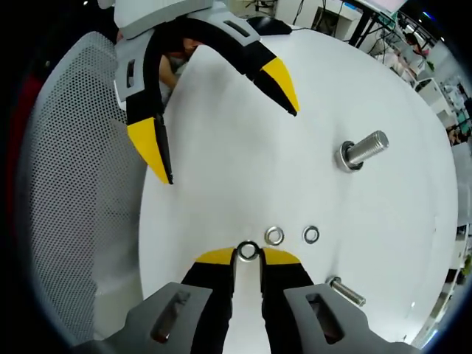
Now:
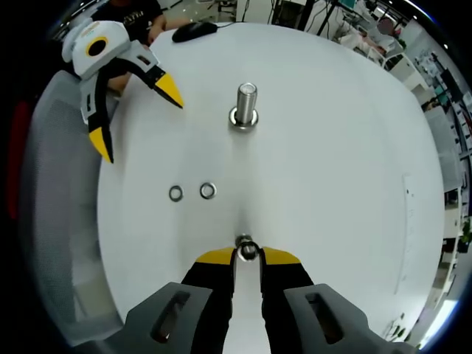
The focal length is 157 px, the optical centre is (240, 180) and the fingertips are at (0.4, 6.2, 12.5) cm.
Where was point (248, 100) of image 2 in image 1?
[375, 148]
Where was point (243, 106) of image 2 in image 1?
[361, 149]
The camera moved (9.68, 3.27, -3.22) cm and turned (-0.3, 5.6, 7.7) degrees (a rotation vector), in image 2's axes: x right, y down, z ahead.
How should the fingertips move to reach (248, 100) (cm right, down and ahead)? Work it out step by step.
Same point in image 1: (375, 148)
Lens distortion: too large to triangulate
Depth by eye ≈ 13.5 cm
Right of the camera ≈ 0.7 cm
Down from the camera ≈ -7.6 cm
Offset = (right, down, depth) − fingertips = (0.7, -7.6, 13.5) − (0.4, 6.2, 12.5) = (0.3, -13.8, 1.0) cm
Is that point where the fingertips would close? no
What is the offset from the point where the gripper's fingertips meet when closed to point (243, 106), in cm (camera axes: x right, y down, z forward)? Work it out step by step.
Same point in image 1: (361, 149)
Lens distortion: too large to triangulate
Depth by eye ≈ 14.7 cm
Right of the camera ≈ 0.2 cm
Down from the camera ≈ -7.6 cm
Offset = (right, down, depth) − fingertips = (0.2, -7.6, 14.7) − (0.4, 6.2, 12.5) = (-0.2, -13.8, 2.2) cm
Is that point where the fingertips would close? no
